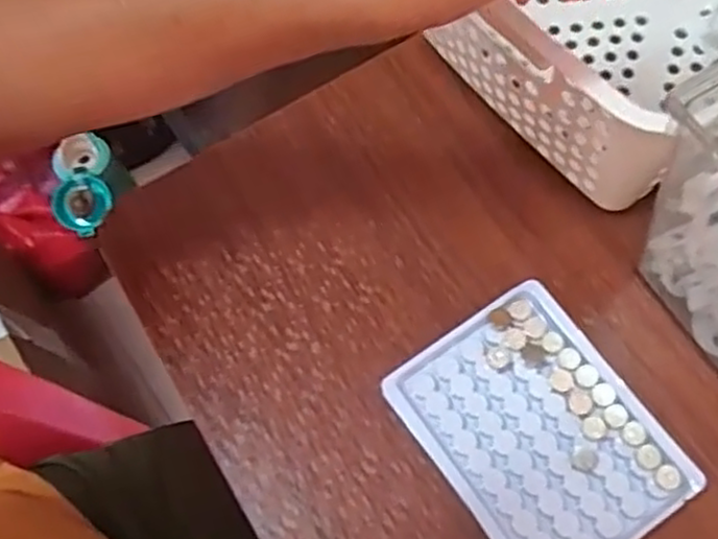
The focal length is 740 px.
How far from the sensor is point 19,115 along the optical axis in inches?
12.24

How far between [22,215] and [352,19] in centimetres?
84.5

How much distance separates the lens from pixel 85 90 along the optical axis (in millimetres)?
303

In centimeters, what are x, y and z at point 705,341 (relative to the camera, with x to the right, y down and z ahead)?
(17.9, 3.7, 37.0)

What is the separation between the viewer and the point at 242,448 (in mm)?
386

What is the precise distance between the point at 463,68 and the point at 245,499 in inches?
10.50

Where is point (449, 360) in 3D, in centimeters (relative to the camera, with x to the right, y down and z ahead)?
(4.6, 4.6, 37.3)

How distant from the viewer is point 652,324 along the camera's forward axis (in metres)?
0.384

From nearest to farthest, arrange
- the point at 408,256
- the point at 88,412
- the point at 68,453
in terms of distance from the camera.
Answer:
the point at 408,256 → the point at 68,453 → the point at 88,412

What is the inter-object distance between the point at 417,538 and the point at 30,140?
257mm

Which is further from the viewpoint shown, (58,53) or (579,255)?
(579,255)

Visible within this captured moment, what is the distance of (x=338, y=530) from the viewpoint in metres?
0.376

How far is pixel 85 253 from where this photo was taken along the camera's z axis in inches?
38.40

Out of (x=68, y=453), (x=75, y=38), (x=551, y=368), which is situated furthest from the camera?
(x=68, y=453)

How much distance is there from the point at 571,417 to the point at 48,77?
0.270 metres

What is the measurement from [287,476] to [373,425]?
51mm

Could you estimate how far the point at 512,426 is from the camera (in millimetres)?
357

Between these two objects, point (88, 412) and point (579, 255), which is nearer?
point (579, 255)

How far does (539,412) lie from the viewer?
0.357 metres

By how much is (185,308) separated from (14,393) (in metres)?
0.184

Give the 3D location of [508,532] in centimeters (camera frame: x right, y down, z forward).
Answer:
(6.9, 12.2, 33.8)

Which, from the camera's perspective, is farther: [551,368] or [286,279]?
[286,279]

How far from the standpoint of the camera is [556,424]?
353 millimetres
